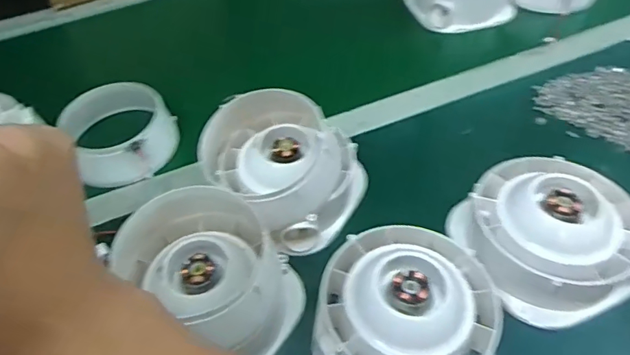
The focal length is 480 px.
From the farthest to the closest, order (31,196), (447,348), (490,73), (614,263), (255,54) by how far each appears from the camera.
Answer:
1. (255,54)
2. (490,73)
3. (614,263)
4. (447,348)
5. (31,196)

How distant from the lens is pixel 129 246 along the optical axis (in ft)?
1.21

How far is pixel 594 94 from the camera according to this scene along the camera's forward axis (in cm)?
56.5

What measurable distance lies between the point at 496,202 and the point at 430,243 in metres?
0.07

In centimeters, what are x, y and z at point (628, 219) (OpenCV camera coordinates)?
(25.3, 3.3, 40.7)

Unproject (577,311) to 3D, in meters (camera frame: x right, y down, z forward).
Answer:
(0.213, 0.109, 0.408)

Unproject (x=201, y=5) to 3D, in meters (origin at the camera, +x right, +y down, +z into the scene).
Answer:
(-0.190, -0.287, 0.780)

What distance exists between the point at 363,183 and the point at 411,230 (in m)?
0.09

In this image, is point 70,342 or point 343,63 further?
point 343,63

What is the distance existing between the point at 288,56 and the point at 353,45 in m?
0.16

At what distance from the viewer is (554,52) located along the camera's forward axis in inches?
24.94

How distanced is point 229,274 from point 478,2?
0.55 metres

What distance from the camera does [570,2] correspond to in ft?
2.24

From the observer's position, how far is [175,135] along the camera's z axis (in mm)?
555

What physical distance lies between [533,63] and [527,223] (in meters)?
0.31

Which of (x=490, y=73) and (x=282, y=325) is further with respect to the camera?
(x=490, y=73)

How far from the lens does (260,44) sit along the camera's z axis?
93.7 centimetres

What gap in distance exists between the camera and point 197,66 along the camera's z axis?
0.84 metres

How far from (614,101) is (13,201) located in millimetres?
601

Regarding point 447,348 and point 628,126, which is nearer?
point 447,348

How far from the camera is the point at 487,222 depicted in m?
0.41

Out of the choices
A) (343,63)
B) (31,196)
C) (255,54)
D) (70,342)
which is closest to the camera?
(31,196)

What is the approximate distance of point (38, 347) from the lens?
0.481 feet
